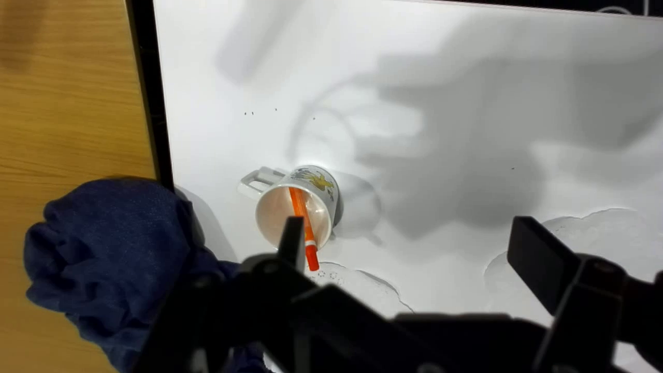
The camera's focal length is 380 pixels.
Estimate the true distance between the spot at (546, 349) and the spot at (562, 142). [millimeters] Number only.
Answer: 433
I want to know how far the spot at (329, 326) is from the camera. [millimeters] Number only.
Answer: 84
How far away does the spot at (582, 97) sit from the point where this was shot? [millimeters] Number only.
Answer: 415
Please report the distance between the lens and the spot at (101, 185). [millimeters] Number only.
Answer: 533
